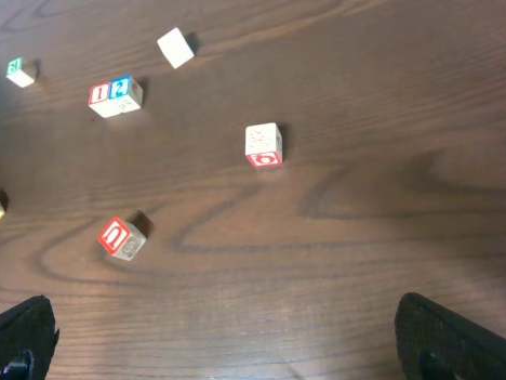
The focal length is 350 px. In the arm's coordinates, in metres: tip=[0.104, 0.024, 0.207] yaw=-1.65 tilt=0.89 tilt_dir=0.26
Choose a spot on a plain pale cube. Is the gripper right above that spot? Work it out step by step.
Plain pale cube: at (175, 49)
Going straight down, the gripper lands at: (322, 333)
Gap right in the picture ≈ -0.141 m
Gap up in the picture ≈ 0.324 m
Picture right, in the arm's axes = (cos(yaw), sin(yaw)) = (cos(-1.65), sin(-1.65)) = (-0.079, -0.997)
Picture up, in the arm's axes = (-sin(yaw), cos(yaw)) = (0.997, -0.079)
Move = gap right × picture right + gap up × picture up = -0.141 × (-0.079, -0.997) + 0.324 × (0.997, -0.079) = (0.334, 0.115) m
Goal = tip + move = (0.104, 0.024) + (0.334, 0.115) = (0.438, 0.139) m
Length of the move = √(0.334² + 0.115²) = 0.353 m
Lined up (within 0.02 m)? 0.353 ≥ 0.02, so no
